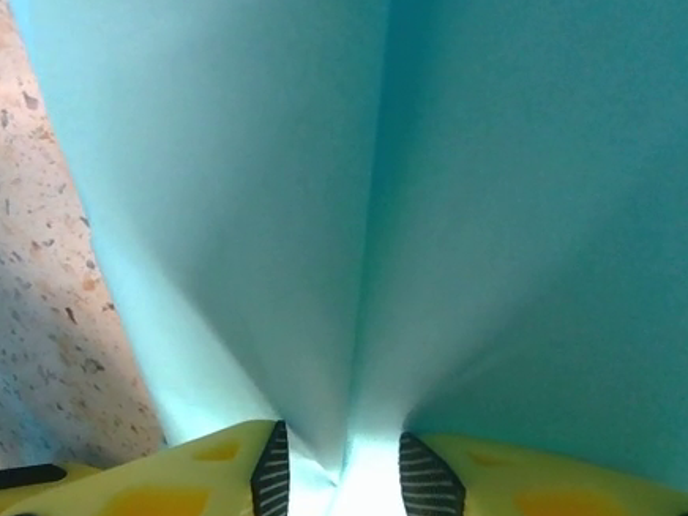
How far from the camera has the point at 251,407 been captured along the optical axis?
10.5 cm

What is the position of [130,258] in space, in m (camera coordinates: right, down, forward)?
(-0.035, 0.000, 0.103)

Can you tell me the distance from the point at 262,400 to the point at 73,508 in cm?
4.0

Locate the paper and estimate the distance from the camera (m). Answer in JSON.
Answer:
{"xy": [395, 152], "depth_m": 0.070}

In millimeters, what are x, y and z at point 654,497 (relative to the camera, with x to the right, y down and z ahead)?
(33, 25, 66)

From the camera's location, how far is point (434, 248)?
0.073 metres

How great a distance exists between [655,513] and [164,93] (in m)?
0.076

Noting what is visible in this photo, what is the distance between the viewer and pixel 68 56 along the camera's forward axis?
8.8cm

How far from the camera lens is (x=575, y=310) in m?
0.068

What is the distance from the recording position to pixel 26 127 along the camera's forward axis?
100mm

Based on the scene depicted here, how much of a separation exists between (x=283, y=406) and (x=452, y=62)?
0.203 ft

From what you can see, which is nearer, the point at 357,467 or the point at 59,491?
the point at 59,491

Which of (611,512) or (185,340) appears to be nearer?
(611,512)

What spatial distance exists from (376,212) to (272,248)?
0.70 inches

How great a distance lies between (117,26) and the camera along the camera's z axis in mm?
81

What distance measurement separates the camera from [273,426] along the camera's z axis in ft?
0.285

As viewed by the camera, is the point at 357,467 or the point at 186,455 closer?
the point at 186,455

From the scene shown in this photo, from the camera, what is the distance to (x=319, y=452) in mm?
102
